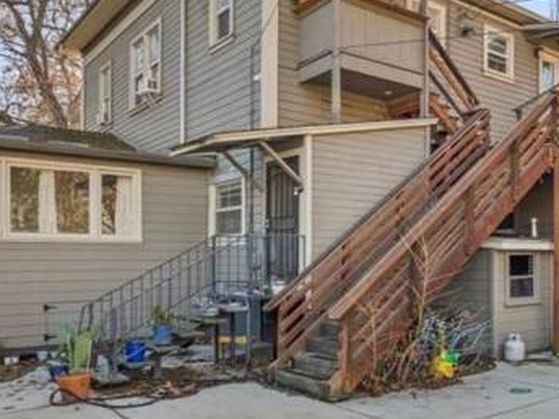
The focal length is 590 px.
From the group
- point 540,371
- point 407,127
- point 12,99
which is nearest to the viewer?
point 540,371

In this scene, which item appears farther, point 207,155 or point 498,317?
point 207,155

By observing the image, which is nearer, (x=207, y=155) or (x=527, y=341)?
(x=527, y=341)

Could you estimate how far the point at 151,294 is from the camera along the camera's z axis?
10.5 m

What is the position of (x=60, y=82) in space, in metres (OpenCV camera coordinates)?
(-6.54, -3.93, 20.90)

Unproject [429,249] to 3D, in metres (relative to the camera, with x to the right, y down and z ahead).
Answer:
(2.00, 0.53, 7.63)

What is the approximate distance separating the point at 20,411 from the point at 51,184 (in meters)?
4.19

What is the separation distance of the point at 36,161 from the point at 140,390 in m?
4.20

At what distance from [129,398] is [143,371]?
1.19 meters

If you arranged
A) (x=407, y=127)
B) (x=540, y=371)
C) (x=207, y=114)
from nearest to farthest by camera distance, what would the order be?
(x=540, y=371) < (x=407, y=127) < (x=207, y=114)

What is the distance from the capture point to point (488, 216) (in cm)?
811

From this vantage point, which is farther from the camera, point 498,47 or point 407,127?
point 498,47

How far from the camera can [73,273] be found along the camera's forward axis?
32.8 feet

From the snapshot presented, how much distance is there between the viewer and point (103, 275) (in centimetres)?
1019

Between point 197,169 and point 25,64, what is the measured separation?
1113 cm

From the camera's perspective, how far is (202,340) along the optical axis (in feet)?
30.9

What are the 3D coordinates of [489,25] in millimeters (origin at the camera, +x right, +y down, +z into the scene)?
(4449, -3903, 12108)

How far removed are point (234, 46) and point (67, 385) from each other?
5821 millimetres

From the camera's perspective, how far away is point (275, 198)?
9.70 metres

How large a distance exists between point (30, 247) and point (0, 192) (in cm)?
87

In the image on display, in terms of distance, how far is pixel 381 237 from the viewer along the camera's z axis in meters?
8.50

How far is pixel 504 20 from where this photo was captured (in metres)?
12.3

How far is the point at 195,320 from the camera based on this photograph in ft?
29.2
